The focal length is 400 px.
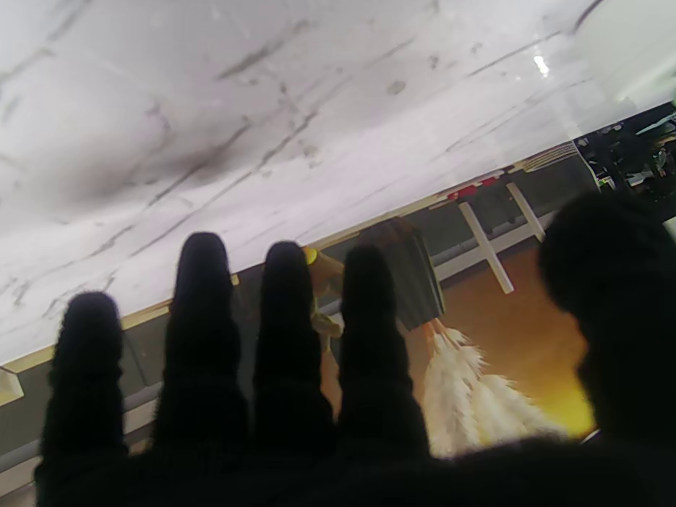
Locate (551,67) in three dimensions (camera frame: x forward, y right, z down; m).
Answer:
(0.199, 0.101, -0.089)

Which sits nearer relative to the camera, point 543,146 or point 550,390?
point 543,146

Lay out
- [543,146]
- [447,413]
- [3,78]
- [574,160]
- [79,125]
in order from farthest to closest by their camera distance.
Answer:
[574,160] → [447,413] → [543,146] → [79,125] → [3,78]

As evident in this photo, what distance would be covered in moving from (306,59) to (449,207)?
0.697 metres

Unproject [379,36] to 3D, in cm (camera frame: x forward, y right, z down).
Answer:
(11.0, 1.1, -5.9)

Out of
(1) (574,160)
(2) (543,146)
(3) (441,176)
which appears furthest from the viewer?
(1) (574,160)

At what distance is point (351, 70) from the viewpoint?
0.120 m

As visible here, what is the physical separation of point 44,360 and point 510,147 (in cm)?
56.2

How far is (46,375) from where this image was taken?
1.527 ft

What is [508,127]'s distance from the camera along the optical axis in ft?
0.913

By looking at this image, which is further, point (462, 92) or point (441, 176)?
point (441, 176)

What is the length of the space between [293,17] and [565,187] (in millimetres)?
913

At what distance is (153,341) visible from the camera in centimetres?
53.4

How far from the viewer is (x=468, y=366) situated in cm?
70.5

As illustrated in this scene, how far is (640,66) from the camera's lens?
0.499 feet

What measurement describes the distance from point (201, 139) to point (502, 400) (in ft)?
2.426

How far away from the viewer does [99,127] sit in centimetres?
9.0

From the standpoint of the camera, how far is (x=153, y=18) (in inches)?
2.77

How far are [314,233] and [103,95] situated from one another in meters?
0.248

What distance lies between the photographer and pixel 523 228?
2.628 ft

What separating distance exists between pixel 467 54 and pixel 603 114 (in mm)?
305

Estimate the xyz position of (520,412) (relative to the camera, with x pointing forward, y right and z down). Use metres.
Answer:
(0.723, 0.317, 0.279)
